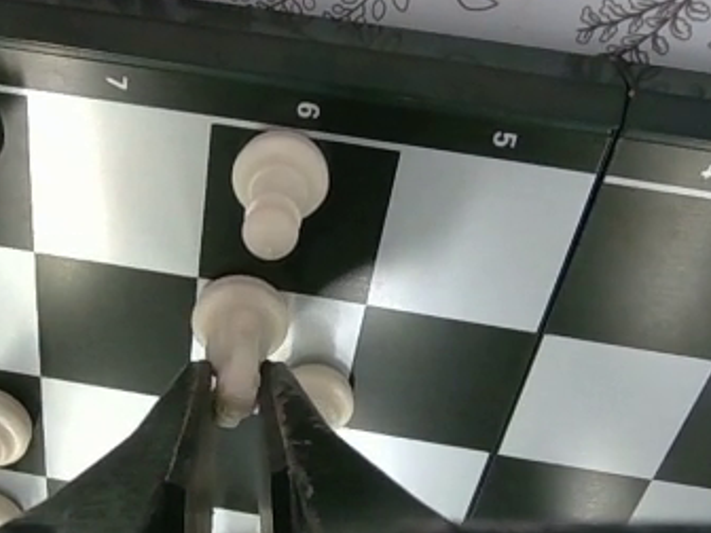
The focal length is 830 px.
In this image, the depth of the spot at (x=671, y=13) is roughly 14 centimeters.
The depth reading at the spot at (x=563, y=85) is 13 centimeters.
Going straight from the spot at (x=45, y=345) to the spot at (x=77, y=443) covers 3 centimeters.
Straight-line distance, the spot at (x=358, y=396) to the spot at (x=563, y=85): 7 centimeters.
